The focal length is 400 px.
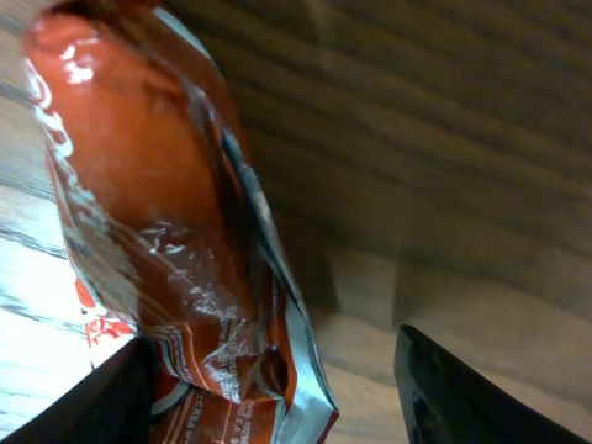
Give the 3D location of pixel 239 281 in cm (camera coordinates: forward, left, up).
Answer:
(7.7, 1.1, -1.2)

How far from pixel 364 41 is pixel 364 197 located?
0.03 metres

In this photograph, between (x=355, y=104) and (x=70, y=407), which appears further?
(x=355, y=104)

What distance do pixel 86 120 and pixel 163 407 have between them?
2.41 inches

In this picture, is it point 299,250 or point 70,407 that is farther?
point 299,250

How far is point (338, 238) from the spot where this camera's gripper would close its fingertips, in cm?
3.5

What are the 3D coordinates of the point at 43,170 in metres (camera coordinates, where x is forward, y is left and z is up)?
(0.078, 0.052, 0.011)

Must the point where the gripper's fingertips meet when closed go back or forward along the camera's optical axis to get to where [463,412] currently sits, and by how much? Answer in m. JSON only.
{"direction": "back", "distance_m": 0.027}

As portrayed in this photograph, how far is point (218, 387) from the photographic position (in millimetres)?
83

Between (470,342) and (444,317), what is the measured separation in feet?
0.04

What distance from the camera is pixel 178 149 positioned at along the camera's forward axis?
64 mm

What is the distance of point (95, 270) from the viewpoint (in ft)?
0.24

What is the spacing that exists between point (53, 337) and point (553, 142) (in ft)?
0.41

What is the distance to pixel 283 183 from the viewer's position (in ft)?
0.29

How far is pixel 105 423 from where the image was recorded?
0.214 ft

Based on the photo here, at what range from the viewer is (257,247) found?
0.08 metres

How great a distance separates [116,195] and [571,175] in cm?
10.4

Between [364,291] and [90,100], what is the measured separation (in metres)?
0.07

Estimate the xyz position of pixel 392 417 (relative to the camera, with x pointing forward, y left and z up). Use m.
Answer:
(0.118, -0.028, -0.056)

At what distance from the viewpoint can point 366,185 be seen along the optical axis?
93mm

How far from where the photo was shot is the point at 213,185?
0.225ft

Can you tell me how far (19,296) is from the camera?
0.09m

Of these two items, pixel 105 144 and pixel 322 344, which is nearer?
pixel 105 144

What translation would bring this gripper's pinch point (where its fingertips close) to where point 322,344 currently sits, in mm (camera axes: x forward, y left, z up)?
(10, -15, 3)

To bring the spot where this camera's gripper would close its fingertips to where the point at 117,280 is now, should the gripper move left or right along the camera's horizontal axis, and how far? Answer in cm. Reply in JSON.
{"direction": "left", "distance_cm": 2.6}
